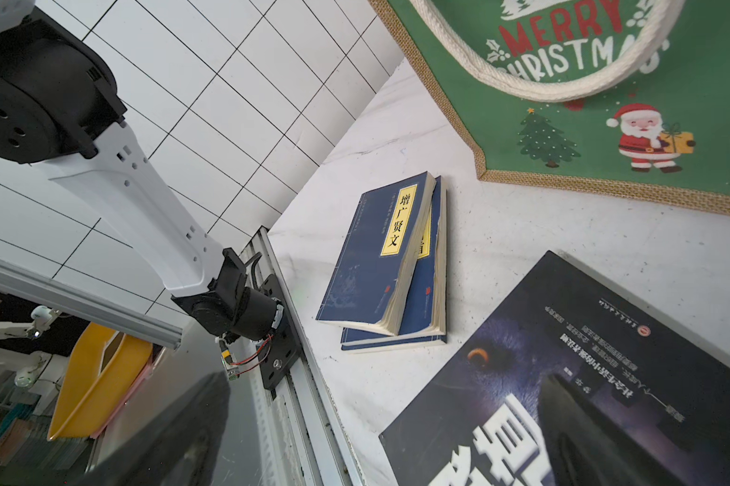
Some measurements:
Side of the yellow label at (405,195) with respect to the end effector: left or right? -> right
how far to strafe and how far to raise or lower to aim at the bag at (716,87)
I need it in mm. -> 180 right; 67 up
need to line the fingers up with the dark book at (575,399), which way, left or right? -> right
Is the bag still farther away than 80 millimeters along the line the tool tip is pointing? -> yes
What distance along the pointing axis separates the jaws from the yellow label at (405,195) in mm? -> 305
